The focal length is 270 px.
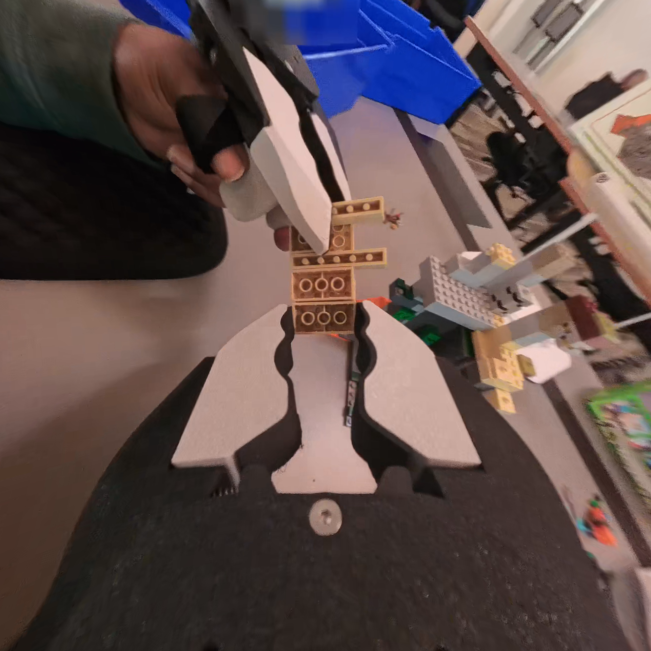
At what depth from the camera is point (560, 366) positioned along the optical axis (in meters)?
0.44

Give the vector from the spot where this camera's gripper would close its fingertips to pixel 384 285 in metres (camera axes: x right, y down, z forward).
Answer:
(0.072, -0.040, 0.191)

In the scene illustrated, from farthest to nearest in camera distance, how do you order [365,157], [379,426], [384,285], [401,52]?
[401,52], [365,157], [384,285], [379,426]

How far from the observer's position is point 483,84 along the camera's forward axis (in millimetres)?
1693

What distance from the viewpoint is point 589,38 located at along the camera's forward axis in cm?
331.5

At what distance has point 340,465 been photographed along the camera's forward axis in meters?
0.22

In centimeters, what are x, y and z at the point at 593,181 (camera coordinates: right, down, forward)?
(33.0, -17.7, 33.7)

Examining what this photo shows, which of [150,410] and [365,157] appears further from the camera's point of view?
[365,157]

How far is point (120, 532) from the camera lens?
51 mm

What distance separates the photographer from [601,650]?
3.9 cm

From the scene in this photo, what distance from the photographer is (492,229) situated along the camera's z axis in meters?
0.56

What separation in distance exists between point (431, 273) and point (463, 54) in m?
5.51

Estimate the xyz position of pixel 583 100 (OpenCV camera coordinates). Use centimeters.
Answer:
(182.6, -159.3, 193.7)

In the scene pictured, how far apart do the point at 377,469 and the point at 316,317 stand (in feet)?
0.26

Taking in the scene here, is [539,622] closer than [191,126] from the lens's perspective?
Yes

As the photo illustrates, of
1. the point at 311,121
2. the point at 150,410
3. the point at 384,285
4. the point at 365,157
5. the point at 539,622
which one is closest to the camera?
the point at 539,622

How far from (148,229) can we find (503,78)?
2.53 m

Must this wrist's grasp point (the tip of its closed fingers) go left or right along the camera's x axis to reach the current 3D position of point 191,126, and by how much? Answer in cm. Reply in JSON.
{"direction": "left", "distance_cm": 6.3}

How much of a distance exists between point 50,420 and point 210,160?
17.0cm

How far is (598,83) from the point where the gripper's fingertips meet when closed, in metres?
3.04

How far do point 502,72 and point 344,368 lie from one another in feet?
7.60

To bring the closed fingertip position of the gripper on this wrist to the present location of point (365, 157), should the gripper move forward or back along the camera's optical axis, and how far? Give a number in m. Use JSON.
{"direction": "forward", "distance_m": 0.304}

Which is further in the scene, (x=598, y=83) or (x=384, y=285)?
(x=598, y=83)

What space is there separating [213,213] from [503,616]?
28.0cm

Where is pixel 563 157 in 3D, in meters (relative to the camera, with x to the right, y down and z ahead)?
(1.252, -0.884, 1.438)

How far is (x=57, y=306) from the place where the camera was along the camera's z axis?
0.18m

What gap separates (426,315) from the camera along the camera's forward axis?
0.818 ft
